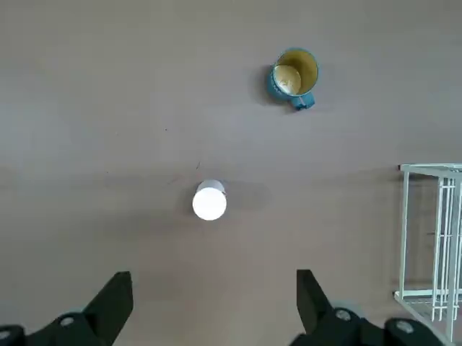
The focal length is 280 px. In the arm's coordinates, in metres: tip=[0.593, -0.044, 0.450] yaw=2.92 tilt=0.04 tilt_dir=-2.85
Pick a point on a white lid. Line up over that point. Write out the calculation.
White lid: pixel (209, 201)
Where the gripper would land: (220, 180)
Offset right in the image ≈ -0.019 m
Offset up in the image ≈ -0.023 m
Image right, in the arm's axes = (cos(yaw), sin(yaw)) = (cos(2.92), sin(2.92)) = (-0.976, 0.220)
Image up, in the arm's axes = (-sin(yaw), cos(yaw)) = (-0.220, -0.976)
Move = offset right · image right + offset up · image up = -0.019 · (-0.976, 0.220) + (-0.023) · (-0.220, -0.976) = (0.024, 0.018) m
Target = tip + move = (0.593, -0.044) + (0.024, 0.018) = (0.617, -0.026) m
Distance to move = √(0.024² + 0.018²) = 0.030 m
Lined up before moving (within 0.02 m)? 0.030 ≥ 0.02, so no
